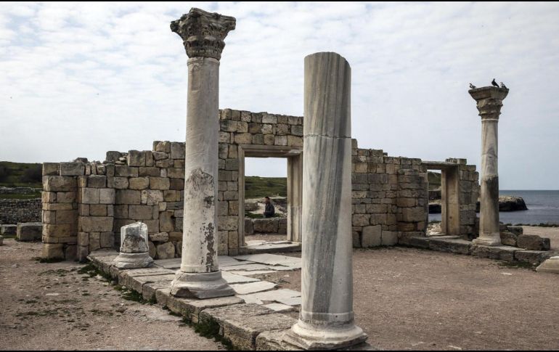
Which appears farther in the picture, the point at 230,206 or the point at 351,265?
the point at 230,206

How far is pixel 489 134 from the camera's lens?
41.9 feet

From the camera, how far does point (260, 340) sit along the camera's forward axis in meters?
4.63

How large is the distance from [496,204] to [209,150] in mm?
9118

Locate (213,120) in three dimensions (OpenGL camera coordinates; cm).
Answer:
(-95, 79, -695)

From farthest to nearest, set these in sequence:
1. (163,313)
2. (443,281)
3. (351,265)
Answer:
(443,281), (163,313), (351,265)

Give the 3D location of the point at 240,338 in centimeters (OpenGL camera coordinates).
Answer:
(-39, -165, -492)

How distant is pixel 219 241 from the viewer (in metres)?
12.1

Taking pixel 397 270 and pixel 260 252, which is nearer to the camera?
pixel 397 270

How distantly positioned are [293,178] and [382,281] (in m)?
5.25

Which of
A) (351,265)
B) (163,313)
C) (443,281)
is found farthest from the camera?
(443,281)

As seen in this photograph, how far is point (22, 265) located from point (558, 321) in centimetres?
1018

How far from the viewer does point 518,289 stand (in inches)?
327

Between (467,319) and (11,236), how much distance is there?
15.8 m

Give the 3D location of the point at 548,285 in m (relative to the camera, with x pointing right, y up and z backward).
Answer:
(4.83, -1.97, -8.71)

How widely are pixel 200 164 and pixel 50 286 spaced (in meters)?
3.82

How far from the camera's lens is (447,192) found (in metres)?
16.8

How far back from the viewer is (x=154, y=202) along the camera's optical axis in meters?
11.5

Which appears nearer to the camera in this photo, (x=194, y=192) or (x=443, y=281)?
(x=194, y=192)

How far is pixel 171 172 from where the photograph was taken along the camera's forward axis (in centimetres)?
1167

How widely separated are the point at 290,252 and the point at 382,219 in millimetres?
3763

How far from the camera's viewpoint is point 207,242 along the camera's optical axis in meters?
6.84

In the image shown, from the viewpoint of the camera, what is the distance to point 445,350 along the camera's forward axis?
4.69 meters
